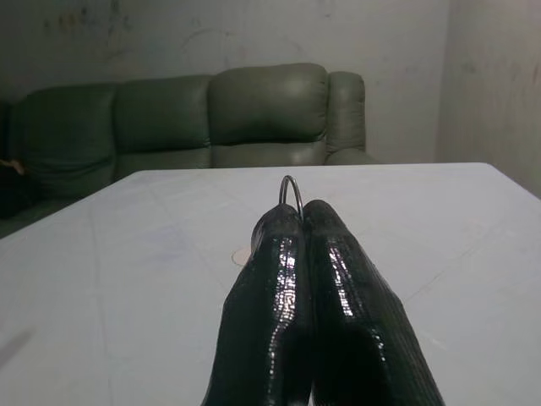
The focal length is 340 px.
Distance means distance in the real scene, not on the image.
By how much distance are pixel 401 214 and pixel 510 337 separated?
23.7cm

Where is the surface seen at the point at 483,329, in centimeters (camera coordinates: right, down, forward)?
(15.8, 9.9, 26.1)

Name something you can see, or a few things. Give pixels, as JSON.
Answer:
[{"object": "thin metal ring", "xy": [290, 192]}]

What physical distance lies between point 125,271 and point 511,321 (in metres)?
0.363

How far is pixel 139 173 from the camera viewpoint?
861 mm

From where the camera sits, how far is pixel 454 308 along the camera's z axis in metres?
0.286

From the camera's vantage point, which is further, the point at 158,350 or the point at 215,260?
the point at 215,260

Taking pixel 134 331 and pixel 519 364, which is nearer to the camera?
pixel 519 364

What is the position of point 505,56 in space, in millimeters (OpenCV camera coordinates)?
(683, -422, 1025)

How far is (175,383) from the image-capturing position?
23.2cm

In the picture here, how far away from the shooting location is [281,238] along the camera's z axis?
7.4cm

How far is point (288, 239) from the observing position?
74 mm

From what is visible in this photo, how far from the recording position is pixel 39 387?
0.235m

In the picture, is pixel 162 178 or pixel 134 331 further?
pixel 162 178

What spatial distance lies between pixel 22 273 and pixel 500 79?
4.117 feet

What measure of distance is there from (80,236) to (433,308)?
0.439 metres

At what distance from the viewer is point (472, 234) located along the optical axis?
406mm

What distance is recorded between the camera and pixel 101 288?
0.344m
